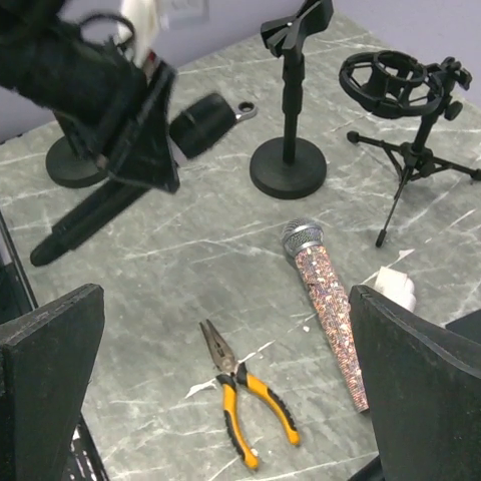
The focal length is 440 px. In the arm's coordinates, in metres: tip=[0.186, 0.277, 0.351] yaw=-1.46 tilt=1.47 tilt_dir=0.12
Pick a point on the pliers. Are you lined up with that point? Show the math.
Pliers: at (234, 375)
Where the gripper would land, going straight down: (256, 453)
Offset right in the picture ≈ -0.022 m
Offset up in the picture ≈ 0.076 m
Picture right, in the arm's axes = (cos(yaw), sin(yaw)) = (cos(-1.46), sin(-1.46)) = (0.111, -0.994)
Picture up, in the arm's axes = (-sin(yaw), cos(yaw)) = (0.994, 0.111)
Move = offset right * picture right + offset up * picture up = -0.022 * (0.111, -0.994) + 0.076 * (0.994, 0.111) = (0.073, 0.030) m
Target = tip + move = (0.186, 0.277) + (0.073, 0.030) = (0.259, 0.307) m
Distance to move = sqrt(0.073^2 + 0.030^2) = 0.079 m
Lined up (within 0.02 m)? 0.079 >= 0.02, so no
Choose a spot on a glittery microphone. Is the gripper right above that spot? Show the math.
Glittery microphone: at (303, 230)
Where the gripper would land, going straight down: (256, 453)
Offset right in the picture ≈ 0.059 m
Offset up in the picture ≈ 0.231 m
Picture right, in the arm's axes = (cos(yaw), sin(yaw)) = (cos(-1.46), sin(-1.46)) = (0.111, -0.994)
Picture up, in the arm's axes = (-sin(yaw), cos(yaw)) = (0.994, 0.111)
Move = offset right * picture right + offset up * picture up = 0.059 * (0.111, -0.994) + 0.231 * (0.994, 0.111) = (0.236, -0.033) m
Target = tip + move = (0.186, 0.277) + (0.236, -0.033) = (0.422, 0.244) m
Distance to move = sqrt(0.236^2 + (-0.033)^2) = 0.238 m
Lined up (within 0.02 m)? 0.238 >= 0.02, so no
